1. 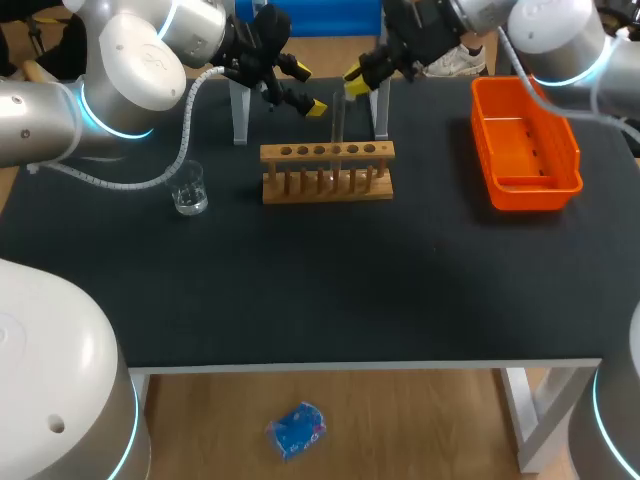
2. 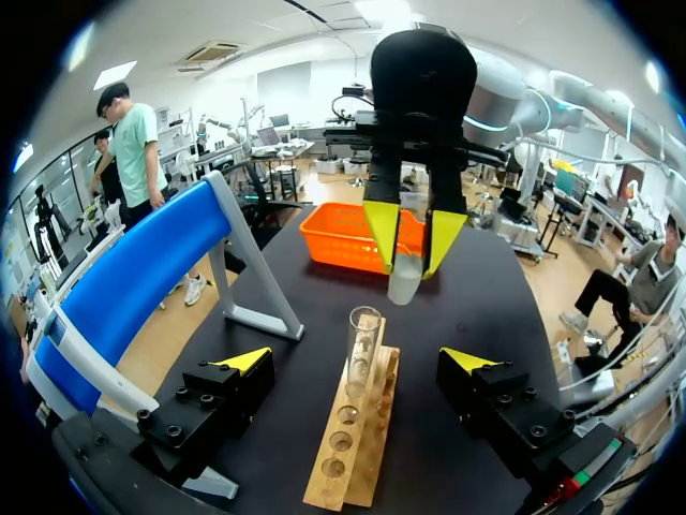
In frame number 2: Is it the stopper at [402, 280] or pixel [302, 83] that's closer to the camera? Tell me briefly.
The stopper at [402, 280] is nearer.
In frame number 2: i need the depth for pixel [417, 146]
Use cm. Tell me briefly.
Looks like 14 centimeters.
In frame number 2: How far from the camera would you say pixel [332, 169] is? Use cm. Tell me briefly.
It's 350 centimeters away.
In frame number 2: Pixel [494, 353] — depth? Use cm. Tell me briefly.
I'd estimate 32 centimeters.
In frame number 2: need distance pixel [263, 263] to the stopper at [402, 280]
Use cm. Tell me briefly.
It comes to 22 centimeters.
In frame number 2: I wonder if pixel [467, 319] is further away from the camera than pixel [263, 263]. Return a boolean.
true
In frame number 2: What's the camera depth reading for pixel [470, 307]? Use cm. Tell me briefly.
41 centimeters.
